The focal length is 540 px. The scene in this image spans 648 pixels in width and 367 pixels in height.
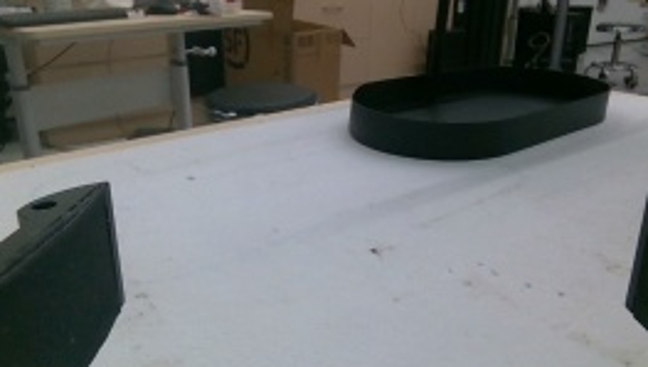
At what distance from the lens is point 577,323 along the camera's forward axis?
0.220 meters

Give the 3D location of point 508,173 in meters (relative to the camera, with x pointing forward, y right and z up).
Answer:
(0.382, 0.132, 0.007)

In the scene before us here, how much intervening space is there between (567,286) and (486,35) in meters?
1.500

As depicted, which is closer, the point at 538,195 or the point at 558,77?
the point at 538,195

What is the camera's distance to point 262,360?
0.198 meters

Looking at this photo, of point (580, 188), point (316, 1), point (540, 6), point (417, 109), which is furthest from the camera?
point (540, 6)

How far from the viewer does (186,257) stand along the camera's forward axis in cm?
26.9

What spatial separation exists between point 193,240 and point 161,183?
3.50 inches

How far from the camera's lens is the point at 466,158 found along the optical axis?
1.332 feet

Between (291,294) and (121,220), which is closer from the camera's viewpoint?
(291,294)

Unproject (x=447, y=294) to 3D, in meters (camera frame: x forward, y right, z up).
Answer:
(0.239, 0.055, -0.049)

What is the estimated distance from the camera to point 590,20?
3720 millimetres

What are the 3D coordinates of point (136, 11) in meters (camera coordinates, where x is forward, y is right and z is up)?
(1.678, -0.593, 0.546)

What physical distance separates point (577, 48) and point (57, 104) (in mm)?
3375

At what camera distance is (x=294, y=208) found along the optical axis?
1.063 feet

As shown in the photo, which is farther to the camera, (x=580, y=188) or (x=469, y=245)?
(x=580, y=188)

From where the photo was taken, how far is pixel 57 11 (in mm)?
1493

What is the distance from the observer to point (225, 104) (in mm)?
1369

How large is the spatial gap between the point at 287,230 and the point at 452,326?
0.365 ft

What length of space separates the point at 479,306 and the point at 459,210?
100 mm

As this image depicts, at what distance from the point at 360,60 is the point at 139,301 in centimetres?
314.9

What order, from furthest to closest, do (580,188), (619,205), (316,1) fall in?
(316,1) → (580,188) → (619,205)

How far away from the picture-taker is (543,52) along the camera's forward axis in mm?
3632
